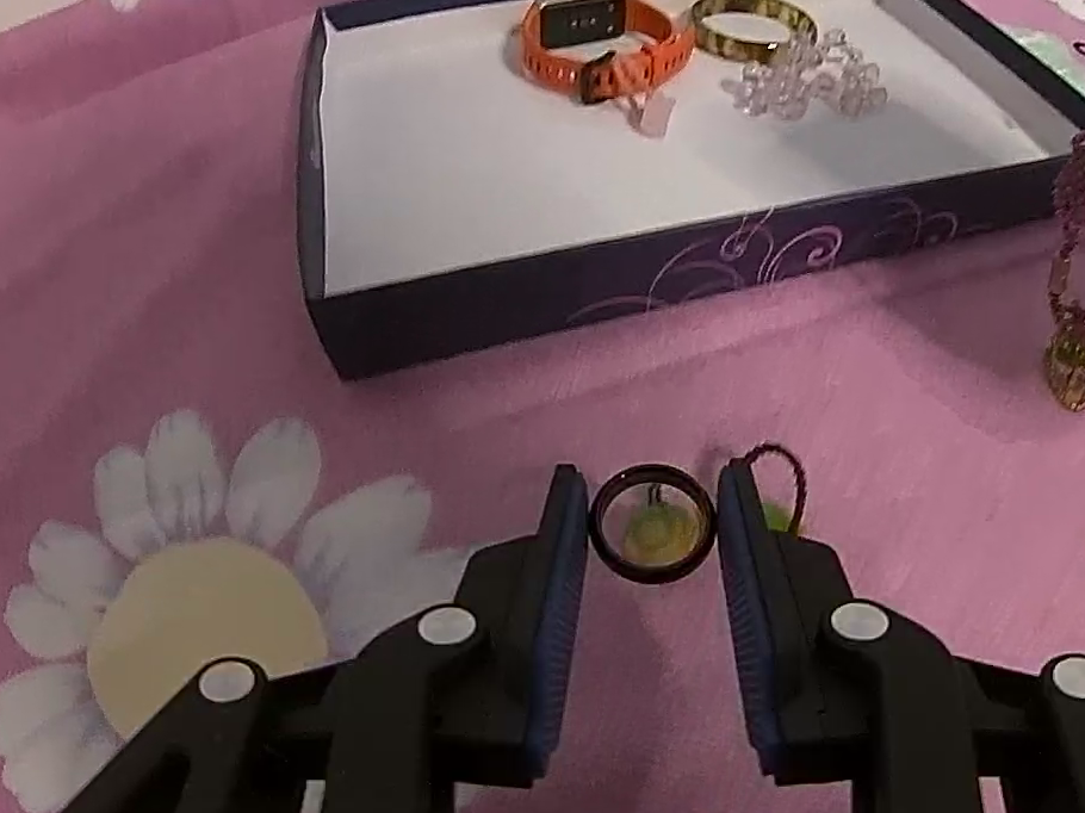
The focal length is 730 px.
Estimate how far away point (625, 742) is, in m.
0.128
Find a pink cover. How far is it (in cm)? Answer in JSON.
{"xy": [54, 366], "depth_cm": 17.7}
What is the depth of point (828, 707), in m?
0.069
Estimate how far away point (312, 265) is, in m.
0.177
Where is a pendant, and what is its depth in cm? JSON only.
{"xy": [1067, 361], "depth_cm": 19.4}
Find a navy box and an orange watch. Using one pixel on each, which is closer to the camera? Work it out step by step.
Navy box: pixel (471, 211), depth ≈ 23.3 cm
Orange watch: pixel (583, 17), depth ≈ 30.5 cm
Depths: 23.3 < 30.5
Closer to the camera: navy box
